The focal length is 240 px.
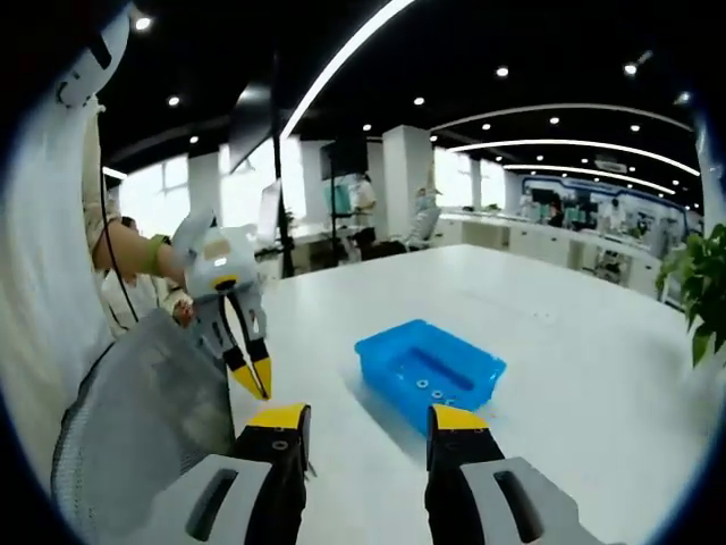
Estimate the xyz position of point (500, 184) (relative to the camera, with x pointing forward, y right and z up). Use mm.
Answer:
(5772, 4005, 3172)

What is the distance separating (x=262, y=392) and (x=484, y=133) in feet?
17.30

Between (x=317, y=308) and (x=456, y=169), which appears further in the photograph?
(x=456, y=169)

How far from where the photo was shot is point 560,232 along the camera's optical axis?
1.95 m

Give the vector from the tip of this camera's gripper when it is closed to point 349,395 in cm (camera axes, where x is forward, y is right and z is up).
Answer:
(17.0, -2.5, -7.6)

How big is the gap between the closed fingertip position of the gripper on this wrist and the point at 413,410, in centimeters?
13.6

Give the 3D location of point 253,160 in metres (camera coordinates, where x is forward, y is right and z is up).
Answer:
(3.476, -2.006, 2.337)

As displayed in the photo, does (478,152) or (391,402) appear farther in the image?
(478,152)

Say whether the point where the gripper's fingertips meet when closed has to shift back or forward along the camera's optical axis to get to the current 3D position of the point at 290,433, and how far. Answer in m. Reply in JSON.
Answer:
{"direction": "back", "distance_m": 0.047}

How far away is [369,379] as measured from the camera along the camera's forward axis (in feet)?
1.03

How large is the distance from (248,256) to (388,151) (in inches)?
174.71

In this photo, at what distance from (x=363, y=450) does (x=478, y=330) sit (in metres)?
0.31

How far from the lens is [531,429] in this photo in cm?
19.4

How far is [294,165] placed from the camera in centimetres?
385.7

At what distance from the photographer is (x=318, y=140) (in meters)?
3.89

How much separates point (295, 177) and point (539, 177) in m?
5.91

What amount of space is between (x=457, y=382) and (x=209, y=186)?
4.55 meters

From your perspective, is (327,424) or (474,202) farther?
(474,202)

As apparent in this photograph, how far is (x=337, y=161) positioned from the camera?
1739 millimetres

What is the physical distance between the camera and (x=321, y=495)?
0.525 ft

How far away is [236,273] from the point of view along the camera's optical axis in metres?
0.19

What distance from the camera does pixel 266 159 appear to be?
140.64 inches

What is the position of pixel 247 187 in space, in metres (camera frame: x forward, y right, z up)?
(3.589, -2.089, 1.833)

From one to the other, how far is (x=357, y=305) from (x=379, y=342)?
23.3cm

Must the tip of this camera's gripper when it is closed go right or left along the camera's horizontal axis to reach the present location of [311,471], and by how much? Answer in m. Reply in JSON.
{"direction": "left", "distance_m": 0.059}

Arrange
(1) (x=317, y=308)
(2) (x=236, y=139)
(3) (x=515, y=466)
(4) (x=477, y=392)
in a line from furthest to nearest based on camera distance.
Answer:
(2) (x=236, y=139), (1) (x=317, y=308), (4) (x=477, y=392), (3) (x=515, y=466)

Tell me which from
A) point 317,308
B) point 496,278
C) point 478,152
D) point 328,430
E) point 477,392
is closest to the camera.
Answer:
point 477,392
